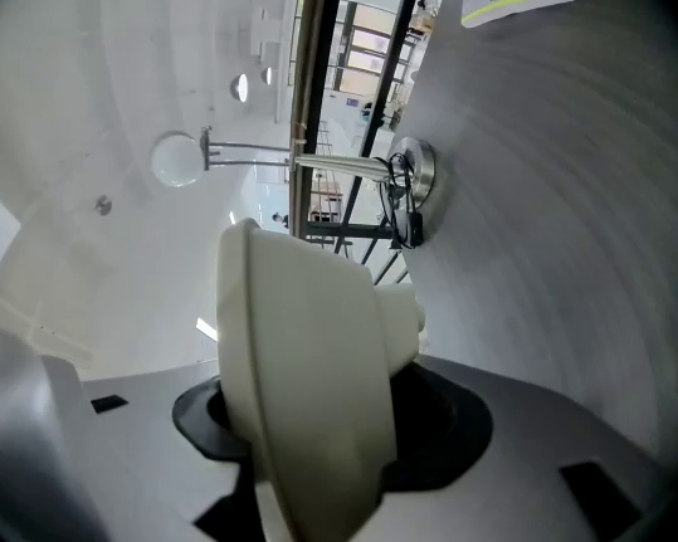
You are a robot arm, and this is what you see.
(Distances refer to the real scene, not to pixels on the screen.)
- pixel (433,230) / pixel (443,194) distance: 66 mm
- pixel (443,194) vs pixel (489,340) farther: Pixel (443,194)
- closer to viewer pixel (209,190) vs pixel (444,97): Pixel (444,97)
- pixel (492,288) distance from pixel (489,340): 66 mm
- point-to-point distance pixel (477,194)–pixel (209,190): 4076 mm
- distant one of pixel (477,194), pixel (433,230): Pixel (433,230)
